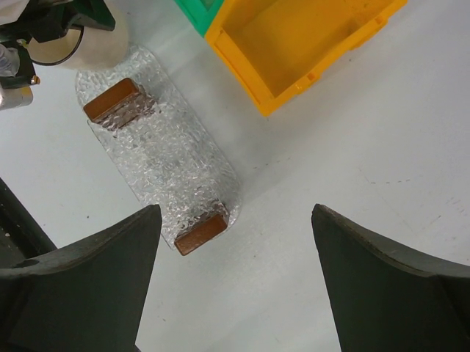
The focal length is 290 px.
Input: What's the horizontal offset of the yellow bin at pixel column 277, row 44 from the tool tip in this view? A rough figure will do.
Output: Right 2in
Input: What's the horizontal offset of the brown block at pixel column 188, row 242 from the tool tip in this view? A rough figure will do.
Output: Left 2in
Input: how far do the fingers have to go forward to get to the yellow bin at pixel column 277, row 44
A rough figure will do.
Output: 11in
